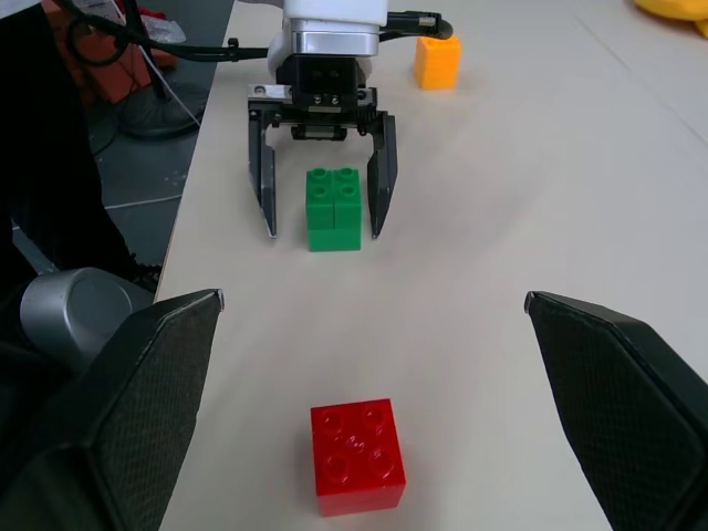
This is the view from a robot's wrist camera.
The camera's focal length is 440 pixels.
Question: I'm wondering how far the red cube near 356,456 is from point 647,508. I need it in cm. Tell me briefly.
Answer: From point 647,508 to the red cube near 356,456 it is 9.9 centimeters.

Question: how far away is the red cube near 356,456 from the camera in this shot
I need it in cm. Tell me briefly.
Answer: The red cube near 356,456 lies at roughly 14.8 centimeters from the camera.

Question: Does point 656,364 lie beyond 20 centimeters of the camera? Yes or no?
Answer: No.

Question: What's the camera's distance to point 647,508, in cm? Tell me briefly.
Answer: Point 647,508 appears at a camera distance of 6.2 centimeters.

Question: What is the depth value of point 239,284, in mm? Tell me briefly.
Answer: From the lens, point 239,284 is about 242 millimeters away.

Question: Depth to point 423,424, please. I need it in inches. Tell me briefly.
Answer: In camera coordinates, point 423,424 has a depth of 7.4 inches.

